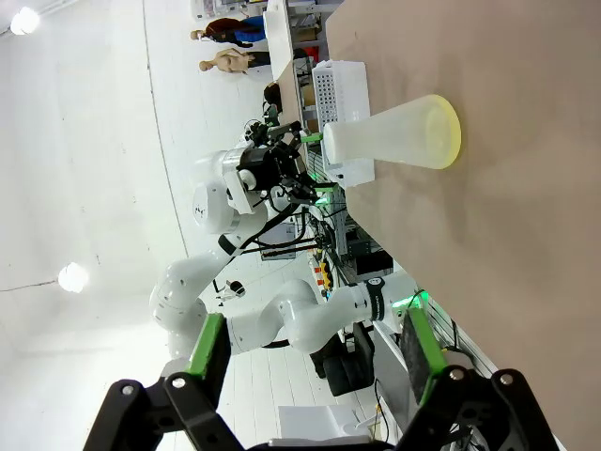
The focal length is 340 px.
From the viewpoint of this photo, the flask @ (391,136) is 0.33 m away.
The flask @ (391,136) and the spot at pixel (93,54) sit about 4.65 m from each other.
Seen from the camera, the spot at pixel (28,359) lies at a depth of 3.04 m.
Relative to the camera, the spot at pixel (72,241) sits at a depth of 4.03 m.
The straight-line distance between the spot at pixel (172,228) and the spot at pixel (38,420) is 2.98 m.
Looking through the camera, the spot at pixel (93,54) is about 3.34 m away.
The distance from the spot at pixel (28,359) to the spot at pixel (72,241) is 1.79 m.
